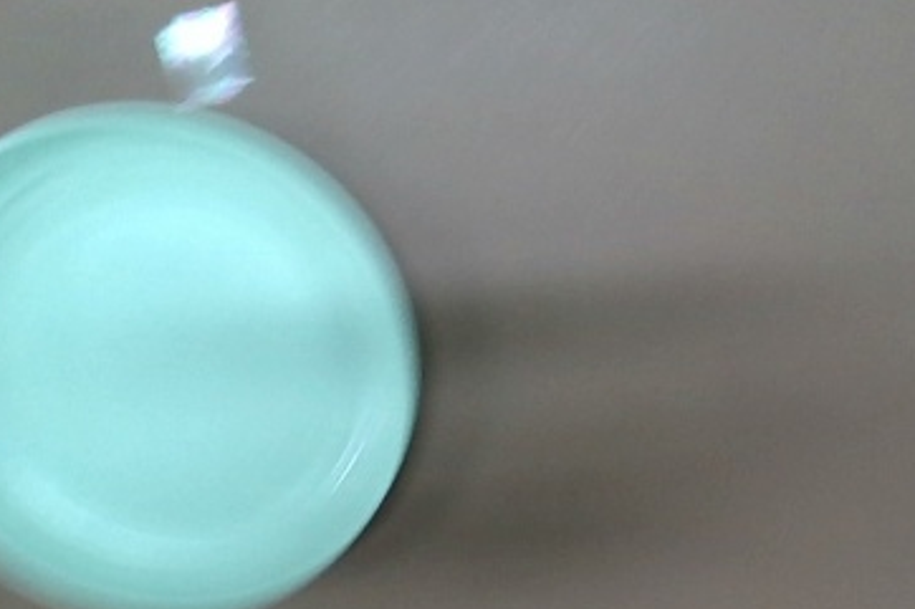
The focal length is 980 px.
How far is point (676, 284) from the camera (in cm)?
39.8
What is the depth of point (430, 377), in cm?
40.2
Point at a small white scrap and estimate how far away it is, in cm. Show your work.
Pixel: (200, 51)
Opposite edges: (192, 10), (218, 105)
Size in pixels = √((218 - 192)² + (105 - 10)²) = 98 px
Real size ≈ 3.5 cm
Distance from the camera = focal length · real size / size in pixels = 980 · 3.5 / 98 = 35.0 cm
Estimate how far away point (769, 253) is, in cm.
39.7
